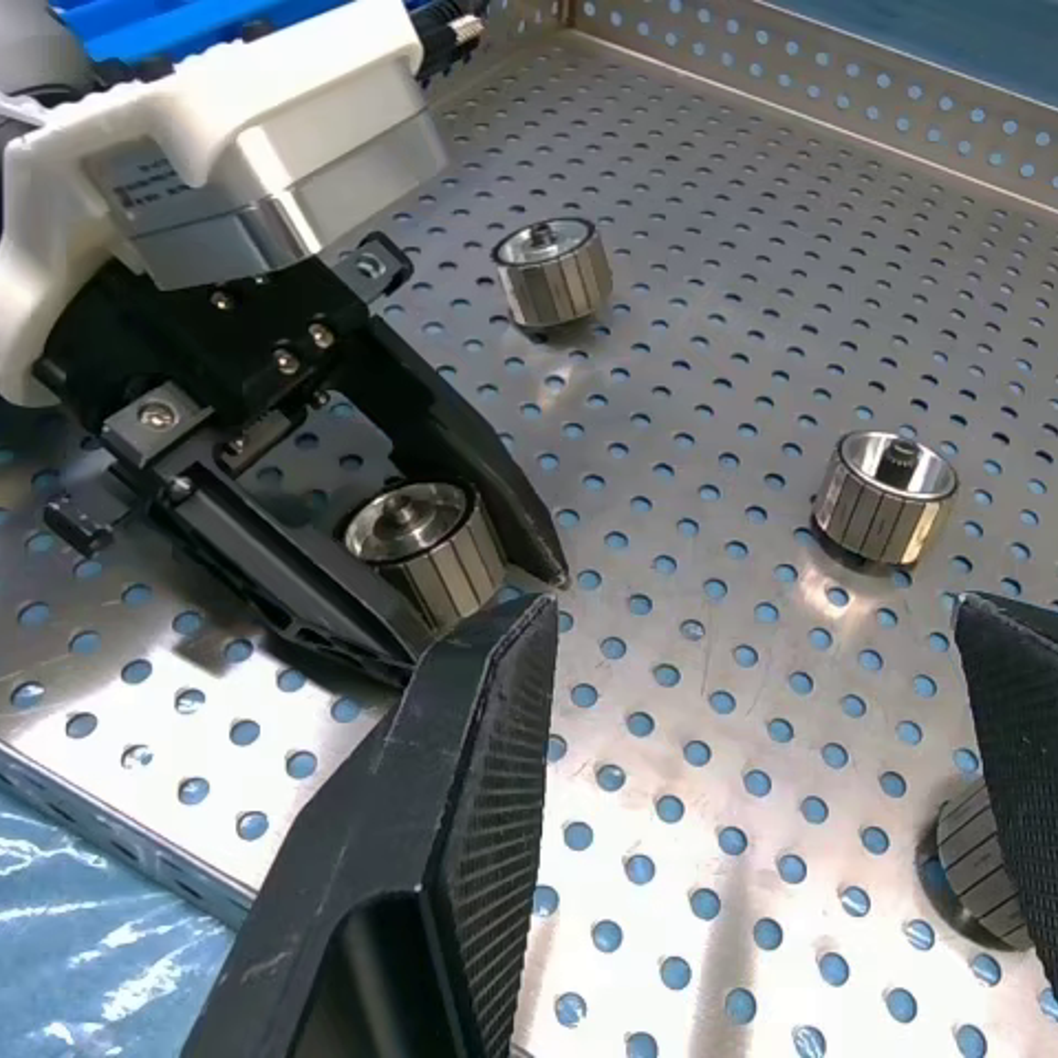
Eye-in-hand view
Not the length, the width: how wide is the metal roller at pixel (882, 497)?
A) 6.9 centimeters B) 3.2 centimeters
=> B
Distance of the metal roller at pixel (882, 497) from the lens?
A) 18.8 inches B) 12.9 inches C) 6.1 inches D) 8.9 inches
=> D
